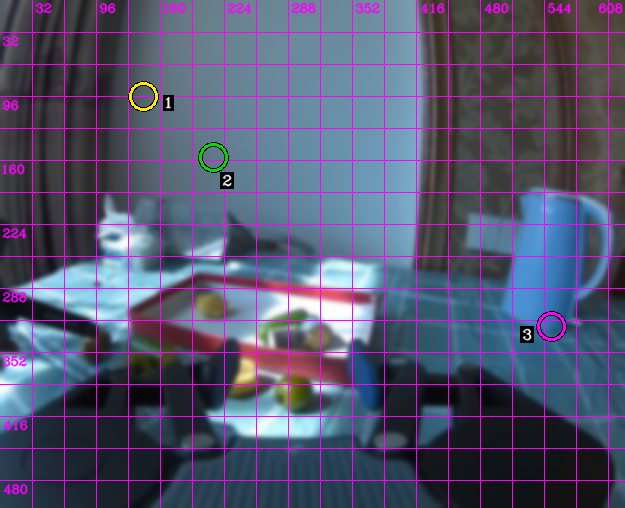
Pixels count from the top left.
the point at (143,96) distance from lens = 105 centimetres
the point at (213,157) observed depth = 102 centimetres
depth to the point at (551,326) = 44 centimetres
